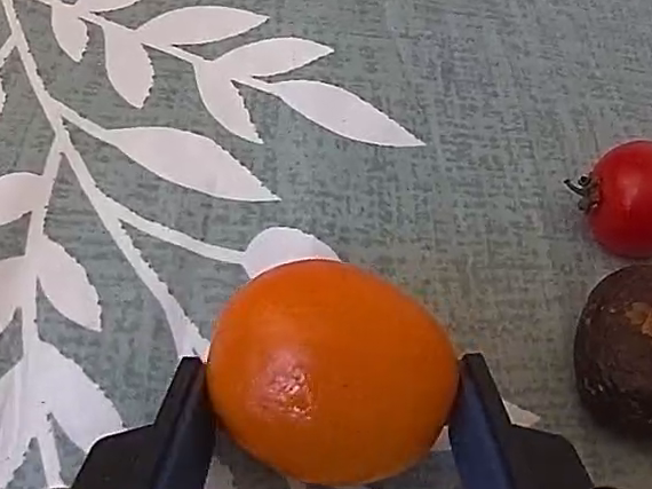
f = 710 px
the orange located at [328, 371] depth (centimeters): 10.2
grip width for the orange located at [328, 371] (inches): 1.5
